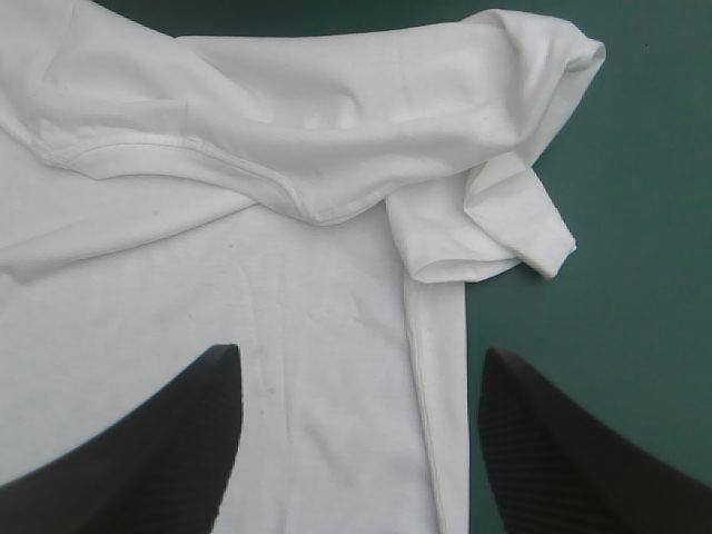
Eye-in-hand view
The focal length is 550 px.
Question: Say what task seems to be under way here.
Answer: A piece of white clothing or cloth seems to be getting folded or straightened out.

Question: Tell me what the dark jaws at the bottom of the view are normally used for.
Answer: They are normally used for gripping and moving things.

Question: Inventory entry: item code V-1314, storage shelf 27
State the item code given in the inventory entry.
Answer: The item code is V-1314.

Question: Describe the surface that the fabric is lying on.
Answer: It is a plain, flat, dark green surface.

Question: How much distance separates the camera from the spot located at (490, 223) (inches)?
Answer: 13

